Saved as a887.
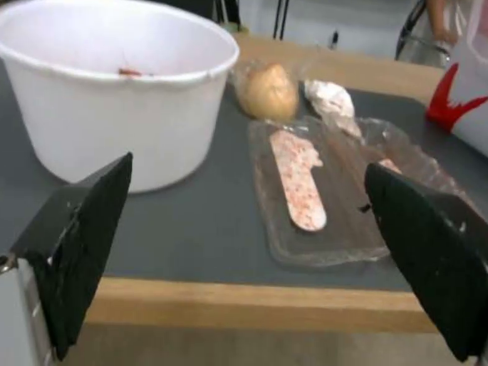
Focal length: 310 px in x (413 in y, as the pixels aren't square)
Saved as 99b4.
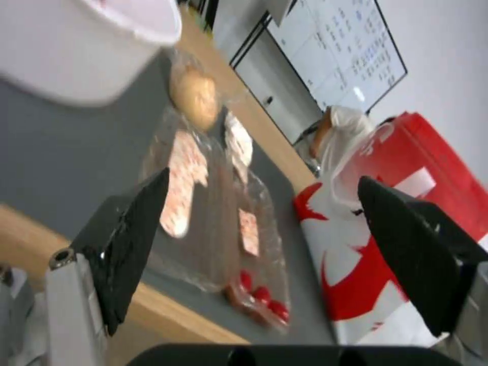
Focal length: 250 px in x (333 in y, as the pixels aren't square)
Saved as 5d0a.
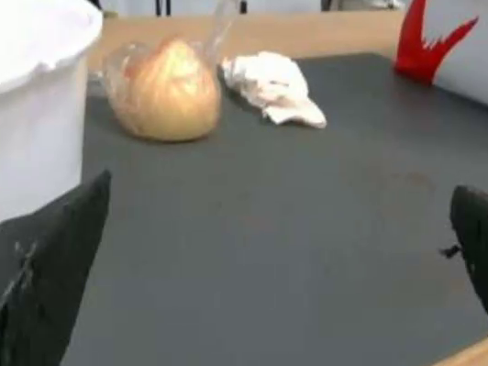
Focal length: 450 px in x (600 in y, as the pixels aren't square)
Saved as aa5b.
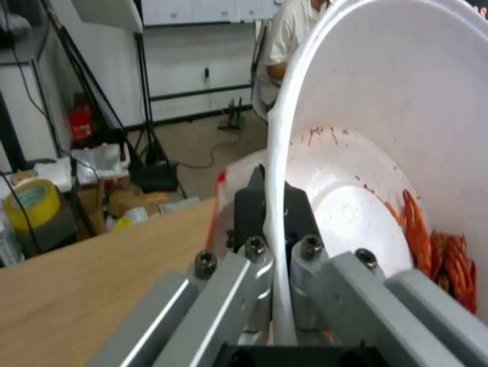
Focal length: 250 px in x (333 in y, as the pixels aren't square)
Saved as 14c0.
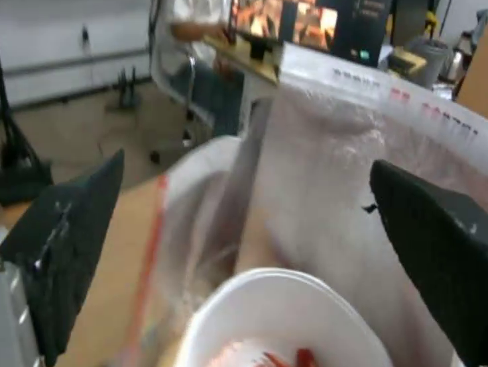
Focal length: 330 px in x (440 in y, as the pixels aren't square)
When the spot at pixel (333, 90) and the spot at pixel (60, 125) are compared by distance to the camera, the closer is the spot at pixel (333, 90).
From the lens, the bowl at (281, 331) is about 0.390 meters away.
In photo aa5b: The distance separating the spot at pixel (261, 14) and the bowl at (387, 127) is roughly 2.750 meters.
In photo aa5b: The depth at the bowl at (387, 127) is 0.212 meters.
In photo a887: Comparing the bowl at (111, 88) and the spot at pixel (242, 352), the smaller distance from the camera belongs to the bowl at (111, 88).
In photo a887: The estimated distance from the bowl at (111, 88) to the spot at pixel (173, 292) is 0.123 meters.
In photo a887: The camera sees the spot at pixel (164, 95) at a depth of 0.236 meters.
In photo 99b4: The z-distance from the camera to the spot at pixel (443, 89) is 2.782 meters.
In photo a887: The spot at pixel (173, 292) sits 0.226 meters from the camera.
